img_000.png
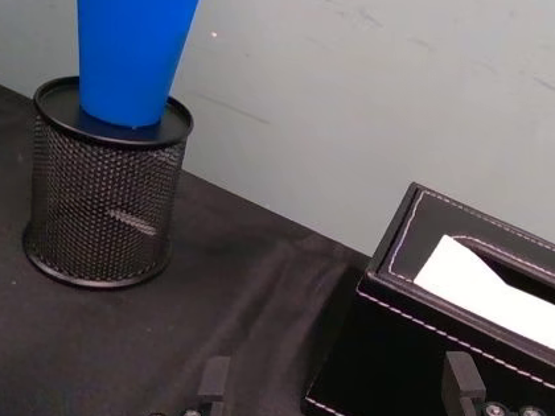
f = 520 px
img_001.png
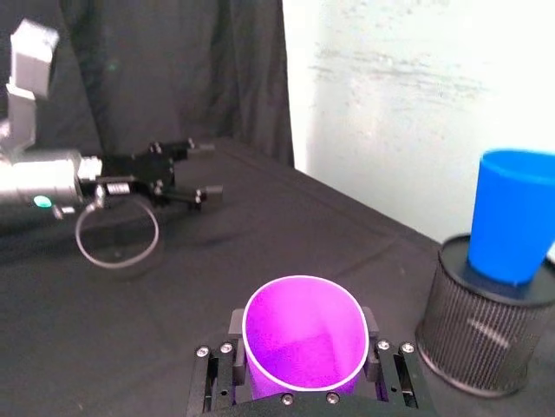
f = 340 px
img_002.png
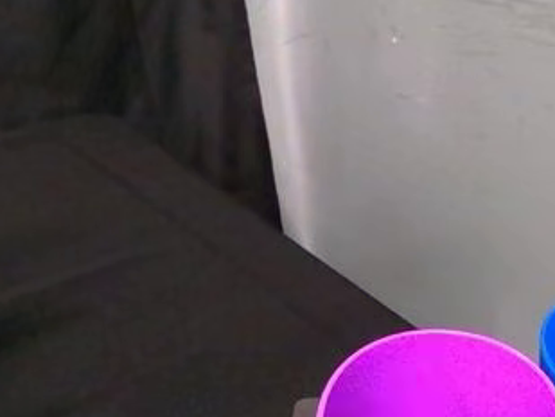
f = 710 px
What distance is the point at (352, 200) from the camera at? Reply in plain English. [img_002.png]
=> The camera sees the point at (352, 200) at a depth of 102.1 centimetres.
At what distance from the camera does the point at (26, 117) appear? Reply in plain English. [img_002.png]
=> The estimated depth of the point at (26, 117) from the camera is 86.5 centimetres.
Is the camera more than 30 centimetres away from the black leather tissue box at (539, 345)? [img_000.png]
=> no
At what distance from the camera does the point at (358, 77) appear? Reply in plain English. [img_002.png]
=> The point at (358, 77) lies at roughly 90.9 centimetres from the camera.
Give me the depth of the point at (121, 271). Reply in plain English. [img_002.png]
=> The estimated depth of the point at (121, 271) from the camera is 56.0 centimetres.
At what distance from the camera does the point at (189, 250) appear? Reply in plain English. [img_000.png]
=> Seen from the camera, the point at (189, 250) lies at a depth of 36.4 centimetres.
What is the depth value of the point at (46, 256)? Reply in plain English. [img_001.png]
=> The point at (46, 256) has a depth from the camera of 44.0 centimetres.
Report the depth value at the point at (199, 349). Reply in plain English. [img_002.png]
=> As far as I can tell, the point at (199, 349) is 47.1 centimetres from the camera.
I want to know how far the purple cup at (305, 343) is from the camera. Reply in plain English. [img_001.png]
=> The range from the camera to the purple cup at (305, 343) is 17.3 centimetres.
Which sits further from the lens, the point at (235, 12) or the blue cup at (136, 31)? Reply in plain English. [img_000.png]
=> Between the blue cup at (136, 31) and the point at (235, 12), the object deeper in the scene is the point at (235, 12).
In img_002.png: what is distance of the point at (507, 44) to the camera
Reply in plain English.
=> Looking through the camera, the point at (507, 44) is about 68.6 centimetres away.
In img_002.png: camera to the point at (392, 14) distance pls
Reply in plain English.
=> The picture puts the point at (392, 14) at a depth of 81.6 centimetres.
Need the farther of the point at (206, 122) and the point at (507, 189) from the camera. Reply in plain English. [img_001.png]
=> Comparing the point at (507, 189) and the point at (206, 122), the more distant object is the point at (206, 122).
